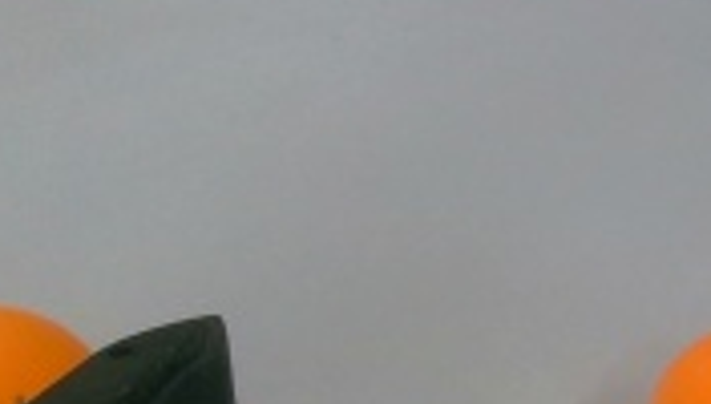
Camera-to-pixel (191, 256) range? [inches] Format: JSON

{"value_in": 8.9}

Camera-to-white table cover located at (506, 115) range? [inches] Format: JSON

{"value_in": 11.0}

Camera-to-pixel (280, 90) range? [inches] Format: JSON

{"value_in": 11.4}

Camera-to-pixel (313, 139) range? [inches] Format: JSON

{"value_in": 10.6}

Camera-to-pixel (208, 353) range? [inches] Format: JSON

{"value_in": 3.4}

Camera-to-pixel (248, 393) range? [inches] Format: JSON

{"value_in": 7.5}

